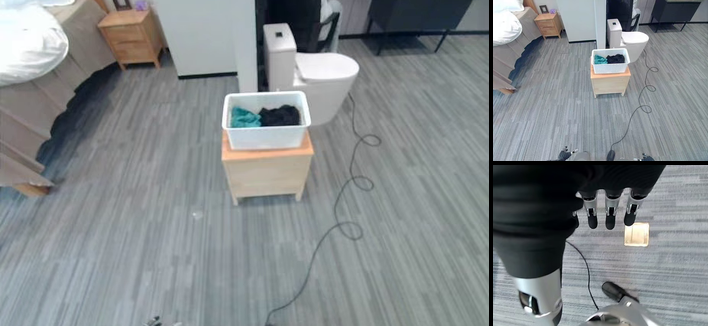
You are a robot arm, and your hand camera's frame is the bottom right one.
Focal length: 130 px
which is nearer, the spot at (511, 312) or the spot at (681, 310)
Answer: the spot at (681, 310)
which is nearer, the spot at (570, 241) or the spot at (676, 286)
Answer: the spot at (676, 286)
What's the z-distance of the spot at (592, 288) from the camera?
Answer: ~59.3 cm
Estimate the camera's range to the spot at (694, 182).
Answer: ~59.2 cm
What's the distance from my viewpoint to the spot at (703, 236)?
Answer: ~55.8 cm
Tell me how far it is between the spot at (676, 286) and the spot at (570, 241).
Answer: ~53.7 cm
